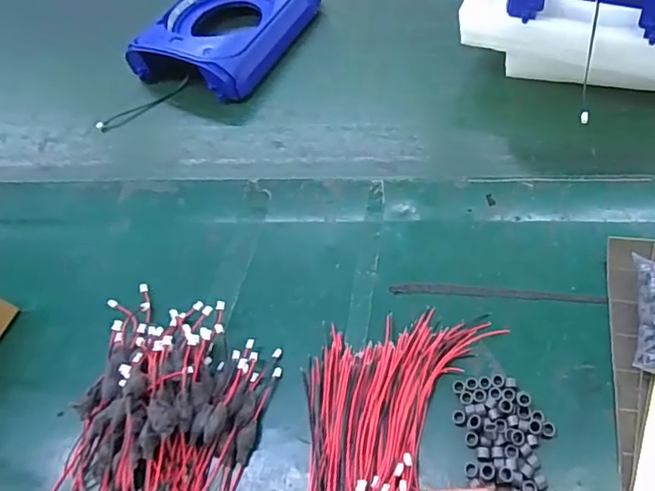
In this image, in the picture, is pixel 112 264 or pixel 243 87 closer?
pixel 112 264

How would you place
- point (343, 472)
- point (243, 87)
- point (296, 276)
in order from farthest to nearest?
point (243, 87) > point (296, 276) > point (343, 472)

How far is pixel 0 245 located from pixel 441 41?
0.531m

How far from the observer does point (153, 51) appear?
2.177ft

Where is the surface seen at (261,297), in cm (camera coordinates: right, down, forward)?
(-5.3, 4.5, 50.3)

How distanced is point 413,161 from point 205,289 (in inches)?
9.37

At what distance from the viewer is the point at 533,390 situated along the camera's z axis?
1.289ft

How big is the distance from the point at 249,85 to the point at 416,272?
32.4 centimetres

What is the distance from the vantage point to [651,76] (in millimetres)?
464

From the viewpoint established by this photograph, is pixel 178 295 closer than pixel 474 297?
No

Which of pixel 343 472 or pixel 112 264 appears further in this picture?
pixel 112 264

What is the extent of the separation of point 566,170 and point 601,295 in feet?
0.458

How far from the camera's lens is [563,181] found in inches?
19.06

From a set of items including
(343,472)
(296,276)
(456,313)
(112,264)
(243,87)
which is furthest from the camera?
(243,87)

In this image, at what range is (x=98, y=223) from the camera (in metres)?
0.593

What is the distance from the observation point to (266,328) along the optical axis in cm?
48.3

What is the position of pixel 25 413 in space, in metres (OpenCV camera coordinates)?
(-0.238, 0.134, 0.503)

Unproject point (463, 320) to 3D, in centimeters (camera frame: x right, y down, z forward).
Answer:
(11.7, 6.3, 43.9)

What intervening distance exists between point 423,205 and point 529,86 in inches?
7.60

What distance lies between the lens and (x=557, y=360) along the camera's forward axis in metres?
0.400

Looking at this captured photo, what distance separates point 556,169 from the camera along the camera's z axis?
49.5 centimetres

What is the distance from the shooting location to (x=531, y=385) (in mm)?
395

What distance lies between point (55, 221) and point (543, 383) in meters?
0.510
